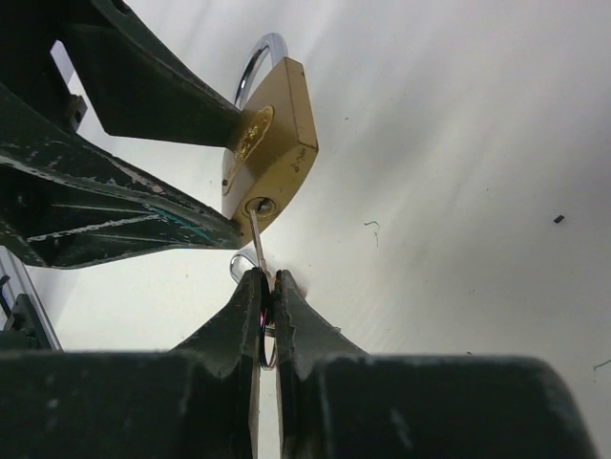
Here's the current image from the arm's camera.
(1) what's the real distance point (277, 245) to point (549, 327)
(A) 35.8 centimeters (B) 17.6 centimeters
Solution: B
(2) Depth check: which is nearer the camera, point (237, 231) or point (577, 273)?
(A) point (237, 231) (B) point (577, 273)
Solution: A
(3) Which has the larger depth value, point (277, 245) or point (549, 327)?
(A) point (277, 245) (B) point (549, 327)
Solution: A
